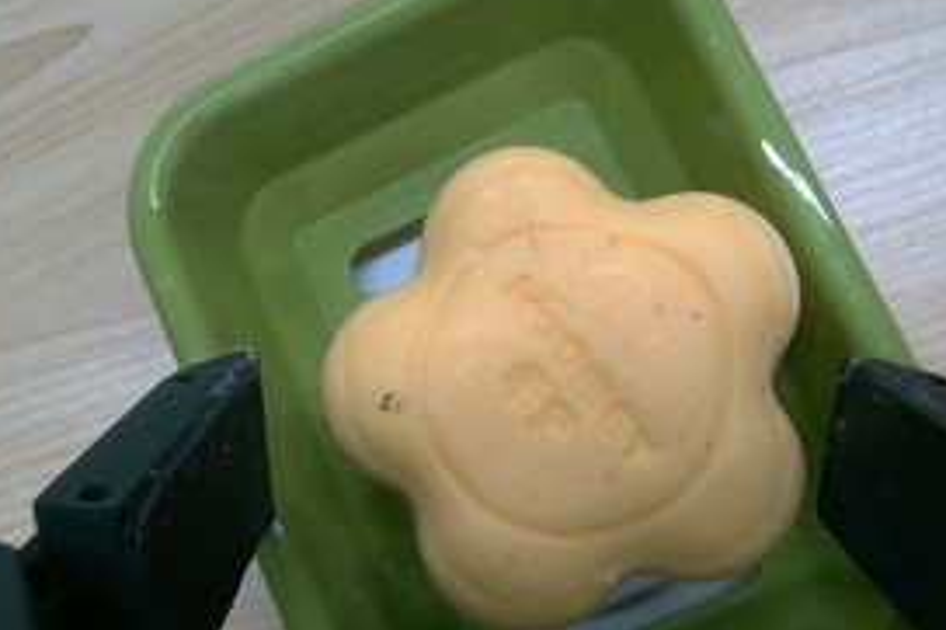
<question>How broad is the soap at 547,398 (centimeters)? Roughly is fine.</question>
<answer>Probably around 5 cm.</answer>
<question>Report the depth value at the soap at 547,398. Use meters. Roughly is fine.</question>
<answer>The camera is 0.09 m from the soap at 547,398.</answer>
